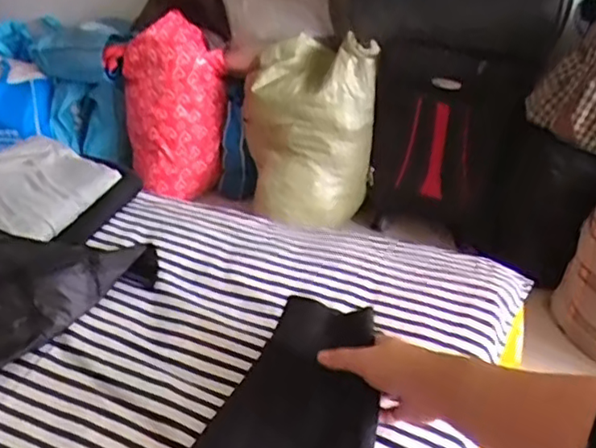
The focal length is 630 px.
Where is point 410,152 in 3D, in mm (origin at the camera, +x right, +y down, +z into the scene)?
(274, -174, 1526)

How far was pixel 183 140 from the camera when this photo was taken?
1.70m

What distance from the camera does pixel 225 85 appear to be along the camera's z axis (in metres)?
1.66

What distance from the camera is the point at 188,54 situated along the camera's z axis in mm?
1600

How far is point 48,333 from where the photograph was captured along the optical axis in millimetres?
751

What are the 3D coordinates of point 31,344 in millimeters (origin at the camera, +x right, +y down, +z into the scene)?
(-318, 144, 748)

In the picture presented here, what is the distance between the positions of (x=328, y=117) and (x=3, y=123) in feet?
3.09

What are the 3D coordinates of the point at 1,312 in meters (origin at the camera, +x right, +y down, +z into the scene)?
(-0.352, 0.105, 0.744)

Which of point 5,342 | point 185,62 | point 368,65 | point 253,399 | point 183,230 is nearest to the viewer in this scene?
point 253,399

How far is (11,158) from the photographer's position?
94.6cm

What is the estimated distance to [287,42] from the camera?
152.0 cm

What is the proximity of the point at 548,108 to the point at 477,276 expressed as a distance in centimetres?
57.7

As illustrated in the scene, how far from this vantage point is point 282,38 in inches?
60.10

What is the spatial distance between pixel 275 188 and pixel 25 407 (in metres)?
0.97

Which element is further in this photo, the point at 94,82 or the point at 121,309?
the point at 94,82

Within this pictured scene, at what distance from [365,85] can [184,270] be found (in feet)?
2.53

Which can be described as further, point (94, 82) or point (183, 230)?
point (94, 82)

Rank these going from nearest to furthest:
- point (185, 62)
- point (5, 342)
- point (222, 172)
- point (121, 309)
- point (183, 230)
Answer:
point (5, 342)
point (121, 309)
point (183, 230)
point (185, 62)
point (222, 172)

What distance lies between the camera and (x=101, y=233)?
94.3cm

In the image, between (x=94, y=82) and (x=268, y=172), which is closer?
(x=268, y=172)

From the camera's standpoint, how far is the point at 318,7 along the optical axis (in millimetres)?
1555

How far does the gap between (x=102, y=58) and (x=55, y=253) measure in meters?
1.03

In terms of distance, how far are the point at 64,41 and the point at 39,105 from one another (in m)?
0.20
